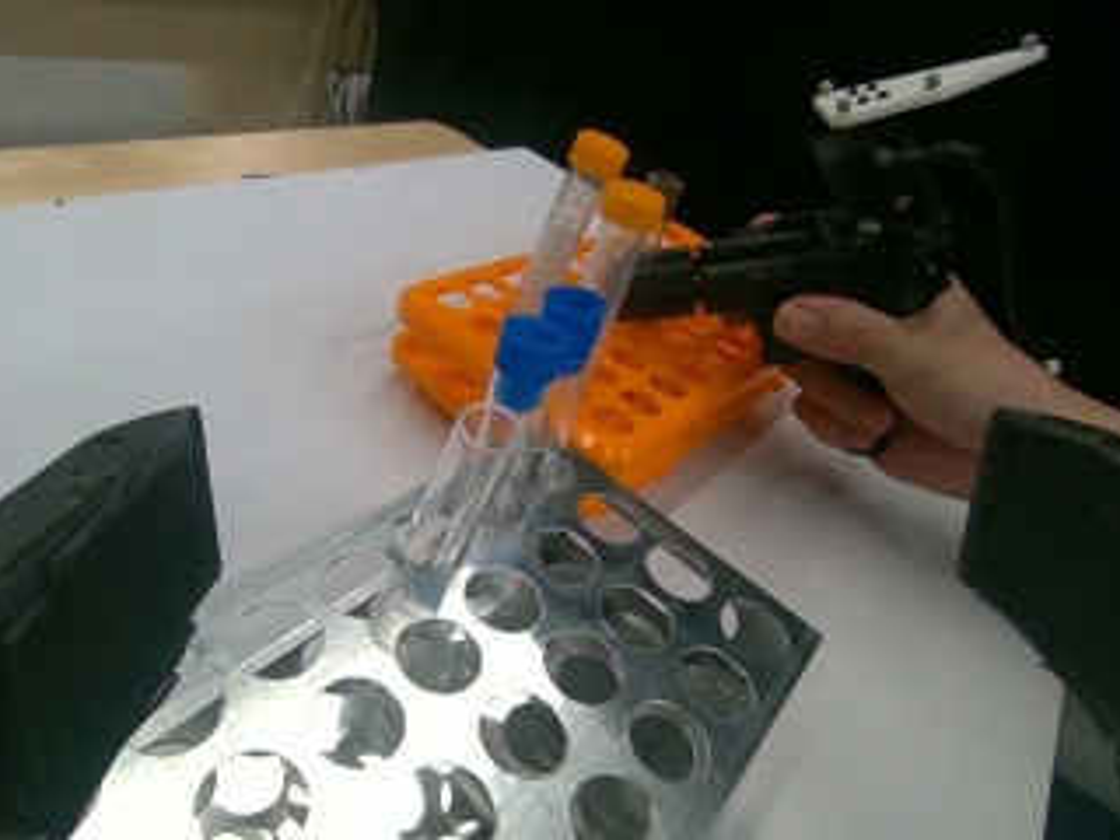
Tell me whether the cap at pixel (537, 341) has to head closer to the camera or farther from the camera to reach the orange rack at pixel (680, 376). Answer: farther
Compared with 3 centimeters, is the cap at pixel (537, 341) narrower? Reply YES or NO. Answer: YES
